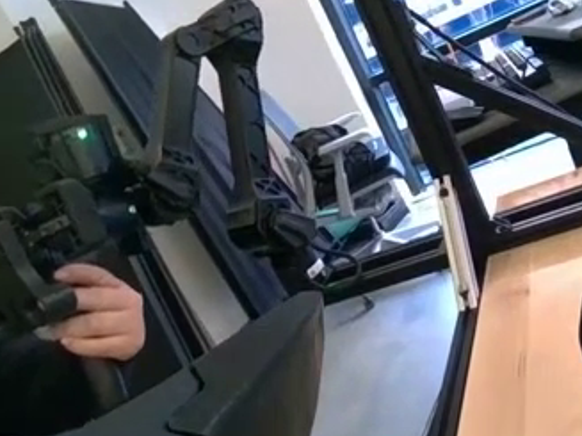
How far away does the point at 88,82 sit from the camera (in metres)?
2.63

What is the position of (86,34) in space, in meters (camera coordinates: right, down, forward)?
(-0.818, -0.753, 2.547)

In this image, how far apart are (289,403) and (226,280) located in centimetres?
288.3

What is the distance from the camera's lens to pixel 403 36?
0.58 m

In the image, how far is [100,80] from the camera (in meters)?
2.58

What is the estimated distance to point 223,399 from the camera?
0.07 metres

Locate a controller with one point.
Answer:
(13, 271)

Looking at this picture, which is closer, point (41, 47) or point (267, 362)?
point (267, 362)

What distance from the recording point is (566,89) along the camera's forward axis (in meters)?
0.91

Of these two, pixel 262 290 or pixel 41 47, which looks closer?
pixel 41 47

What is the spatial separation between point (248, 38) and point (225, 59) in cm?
3.8

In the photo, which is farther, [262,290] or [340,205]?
[262,290]

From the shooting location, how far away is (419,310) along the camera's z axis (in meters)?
0.62

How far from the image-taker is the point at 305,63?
3333 millimetres

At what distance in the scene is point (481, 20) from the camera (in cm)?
312.4

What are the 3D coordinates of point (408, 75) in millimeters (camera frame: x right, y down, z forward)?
(123, -150, 590)

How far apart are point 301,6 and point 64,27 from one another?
126.0cm

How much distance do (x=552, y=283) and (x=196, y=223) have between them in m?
2.39
